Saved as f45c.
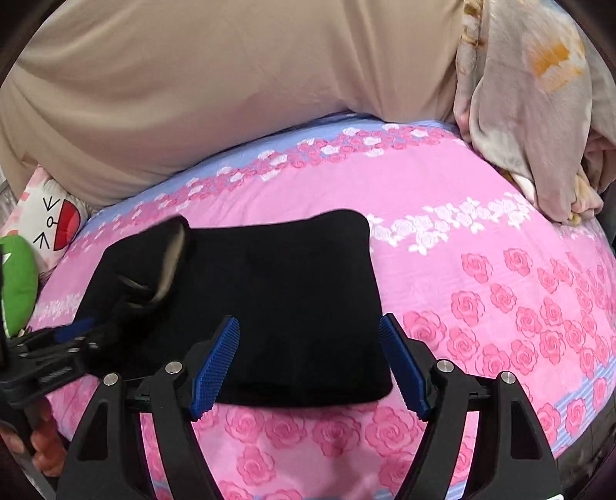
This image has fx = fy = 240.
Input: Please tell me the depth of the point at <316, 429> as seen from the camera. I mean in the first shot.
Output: Around 132 millimetres.
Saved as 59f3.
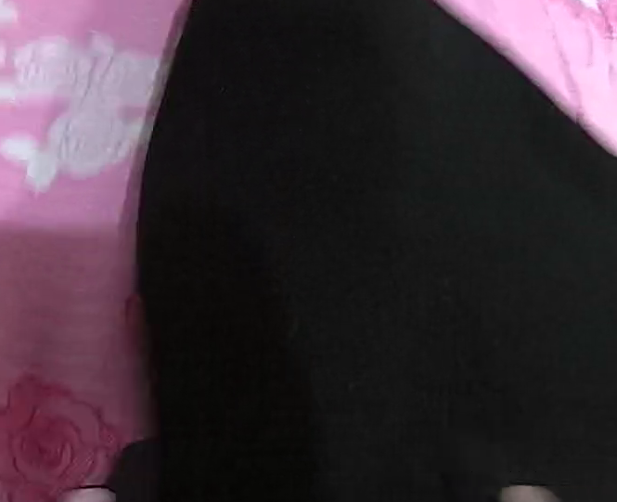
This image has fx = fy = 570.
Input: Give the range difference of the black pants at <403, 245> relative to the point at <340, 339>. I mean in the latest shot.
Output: 23 millimetres.
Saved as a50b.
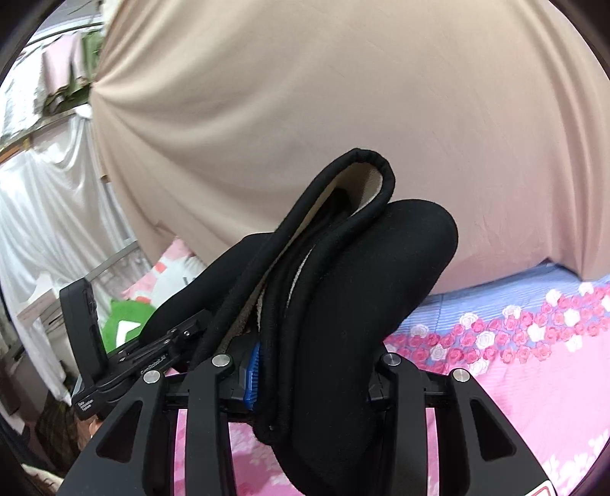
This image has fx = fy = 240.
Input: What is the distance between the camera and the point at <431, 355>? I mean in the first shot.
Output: It's about 78 millimetres away.
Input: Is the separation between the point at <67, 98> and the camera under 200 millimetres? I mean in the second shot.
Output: Yes
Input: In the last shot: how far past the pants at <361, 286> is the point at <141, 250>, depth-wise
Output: Just about 735 millimetres.
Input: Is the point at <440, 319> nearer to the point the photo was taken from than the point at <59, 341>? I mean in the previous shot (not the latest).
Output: No
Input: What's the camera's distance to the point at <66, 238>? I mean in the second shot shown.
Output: 138 millimetres.
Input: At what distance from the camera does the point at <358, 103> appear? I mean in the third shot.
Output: The depth is 232 millimetres.
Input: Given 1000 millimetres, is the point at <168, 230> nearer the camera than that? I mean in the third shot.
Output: Yes
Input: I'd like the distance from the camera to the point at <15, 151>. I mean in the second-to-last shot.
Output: 141 millimetres.
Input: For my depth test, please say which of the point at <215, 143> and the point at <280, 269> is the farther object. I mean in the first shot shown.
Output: The point at <215, 143> is further.
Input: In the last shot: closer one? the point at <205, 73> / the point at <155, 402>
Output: It looks like the point at <155, 402> is nearer.
